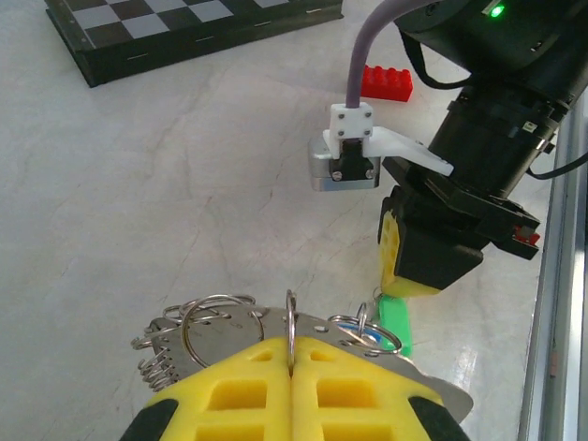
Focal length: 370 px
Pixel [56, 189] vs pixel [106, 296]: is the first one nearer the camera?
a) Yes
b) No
b
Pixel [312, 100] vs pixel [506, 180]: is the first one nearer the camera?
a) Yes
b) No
b
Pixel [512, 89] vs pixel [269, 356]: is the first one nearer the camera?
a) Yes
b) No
b
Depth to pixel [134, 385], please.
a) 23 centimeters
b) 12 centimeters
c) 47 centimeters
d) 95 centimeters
a
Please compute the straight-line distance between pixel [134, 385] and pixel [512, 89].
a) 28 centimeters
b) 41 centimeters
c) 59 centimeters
a
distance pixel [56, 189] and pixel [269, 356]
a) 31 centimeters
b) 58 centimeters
a
